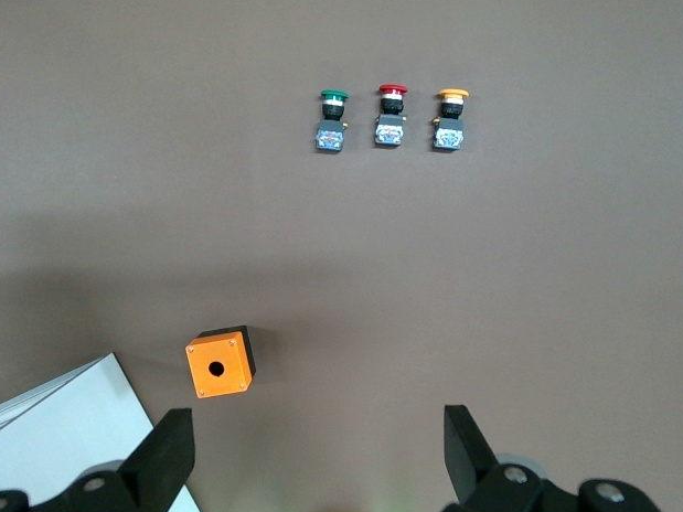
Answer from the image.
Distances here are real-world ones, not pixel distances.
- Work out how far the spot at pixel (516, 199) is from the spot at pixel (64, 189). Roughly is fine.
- 656 millimetres
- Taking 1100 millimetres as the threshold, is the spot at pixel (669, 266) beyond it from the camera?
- No
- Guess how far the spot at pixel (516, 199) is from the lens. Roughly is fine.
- 611 millimetres
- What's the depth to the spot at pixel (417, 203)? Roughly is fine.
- 615 millimetres
